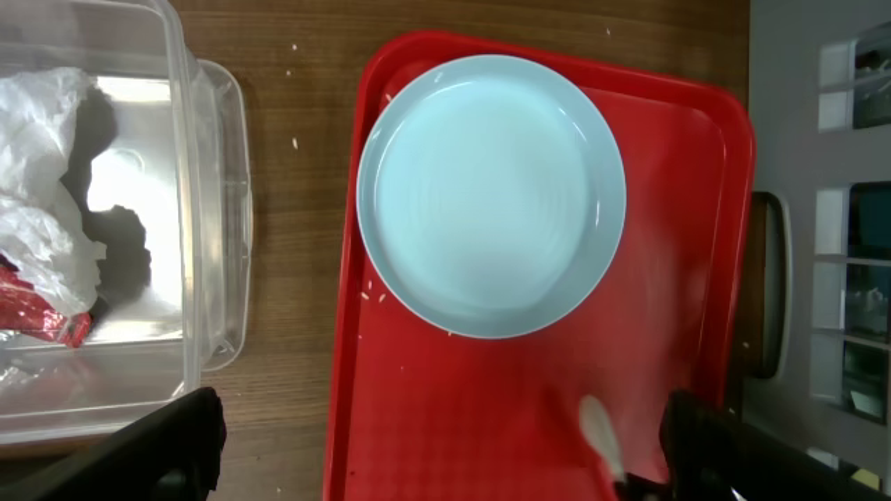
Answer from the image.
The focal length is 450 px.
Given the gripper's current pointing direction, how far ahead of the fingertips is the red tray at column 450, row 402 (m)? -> That'd be 0.172 meters.
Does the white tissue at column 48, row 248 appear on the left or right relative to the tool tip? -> Left!
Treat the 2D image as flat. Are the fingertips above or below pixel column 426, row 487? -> In the 2D image, the fingertips are above pixel column 426, row 487.
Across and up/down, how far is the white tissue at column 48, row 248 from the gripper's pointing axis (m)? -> It's 0.199 meters left and 0.025 meters down.
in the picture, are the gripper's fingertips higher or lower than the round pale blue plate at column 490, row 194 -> The gripper's fingertips are lower in the picture.
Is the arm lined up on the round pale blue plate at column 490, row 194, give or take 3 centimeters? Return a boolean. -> false
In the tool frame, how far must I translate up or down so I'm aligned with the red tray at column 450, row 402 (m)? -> Go 0.167 meters down.
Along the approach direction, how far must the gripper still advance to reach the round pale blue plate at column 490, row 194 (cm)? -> 23.1 centimeters from the fingertips.
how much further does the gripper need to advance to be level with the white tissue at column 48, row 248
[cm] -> It's 13.1 centimeters.
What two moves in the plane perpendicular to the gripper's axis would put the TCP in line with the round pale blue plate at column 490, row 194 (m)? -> Go 0.031 meters right and 0.030 meters down.
